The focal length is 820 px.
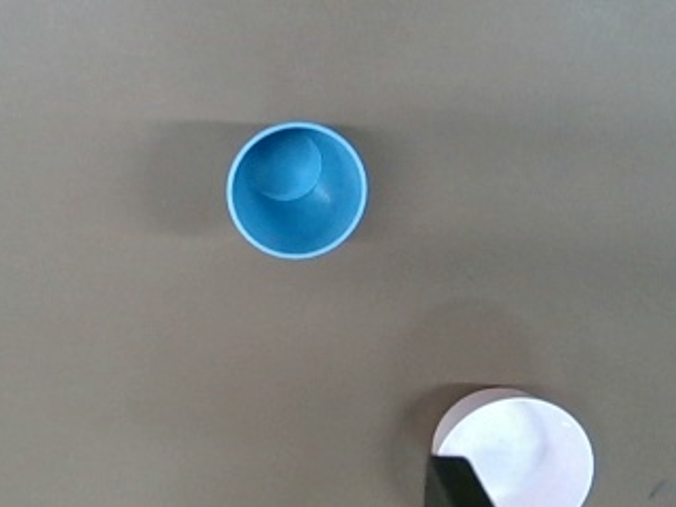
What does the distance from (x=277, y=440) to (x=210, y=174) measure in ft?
0.71

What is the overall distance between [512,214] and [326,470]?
0.805 ft

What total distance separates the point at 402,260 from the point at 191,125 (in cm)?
18.7

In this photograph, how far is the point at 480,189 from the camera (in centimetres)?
62.0

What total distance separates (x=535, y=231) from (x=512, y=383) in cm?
12.2

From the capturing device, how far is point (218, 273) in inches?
23.93

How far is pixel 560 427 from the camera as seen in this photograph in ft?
2.14

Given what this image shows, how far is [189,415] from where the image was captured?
63.3cm

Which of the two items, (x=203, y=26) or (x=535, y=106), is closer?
(x=203, y=26)

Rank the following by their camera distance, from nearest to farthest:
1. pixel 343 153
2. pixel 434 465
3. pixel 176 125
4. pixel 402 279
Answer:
pixel 434 465 → pixel 343 153 → pixel 176 125 → pixel 402 279

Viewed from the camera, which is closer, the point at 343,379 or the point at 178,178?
the point at 178,178

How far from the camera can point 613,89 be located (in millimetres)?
614

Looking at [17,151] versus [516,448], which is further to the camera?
[516,448]

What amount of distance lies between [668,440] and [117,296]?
1.473 ft

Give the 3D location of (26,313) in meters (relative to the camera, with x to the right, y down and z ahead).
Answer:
(-0.233, 0.046, 0.594)

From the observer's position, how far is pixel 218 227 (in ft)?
1.97

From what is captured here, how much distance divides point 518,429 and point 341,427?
13.6cm

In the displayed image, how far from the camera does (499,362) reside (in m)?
0.66

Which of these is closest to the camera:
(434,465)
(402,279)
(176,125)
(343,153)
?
(434,465)

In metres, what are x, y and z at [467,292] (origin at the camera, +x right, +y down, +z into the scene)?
(0.096, 0.028, 0.639)

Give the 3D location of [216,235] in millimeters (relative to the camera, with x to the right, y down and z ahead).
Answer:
(-90, -14, 600)

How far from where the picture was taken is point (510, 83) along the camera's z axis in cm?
60.2

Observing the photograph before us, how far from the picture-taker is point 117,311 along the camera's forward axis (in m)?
0.60
